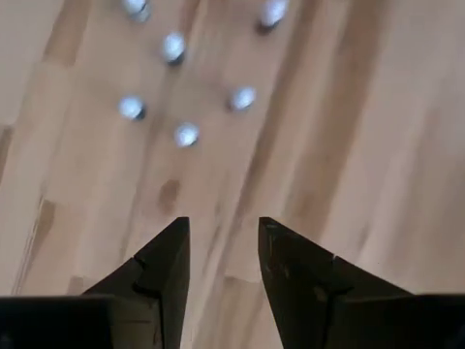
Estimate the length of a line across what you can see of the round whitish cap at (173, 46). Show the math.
Actual size: about 2.3 cm
Edges: (173, 32), (173, 60)
Size in pixels = 60 - 32 = 28 px
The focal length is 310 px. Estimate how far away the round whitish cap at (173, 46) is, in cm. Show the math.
Depth = focal length * actual size / size in pixels = 310 * 2.3 / 28 = 25.5 cm
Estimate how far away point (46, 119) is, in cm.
29.1
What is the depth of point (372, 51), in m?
0.291
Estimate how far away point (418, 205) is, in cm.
30.2
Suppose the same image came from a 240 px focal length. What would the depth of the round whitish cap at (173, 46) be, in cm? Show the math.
Depth = focal length * actual size / size in pixels = 240 * 2.3 / 28 = 19.7 cm
